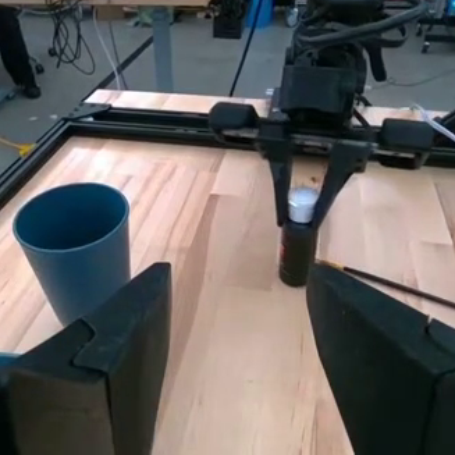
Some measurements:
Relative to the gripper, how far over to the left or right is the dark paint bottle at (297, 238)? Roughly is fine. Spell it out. Right seven centimetres
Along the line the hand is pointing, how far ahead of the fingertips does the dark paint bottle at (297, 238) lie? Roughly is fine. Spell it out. Twenty-seven centimetres
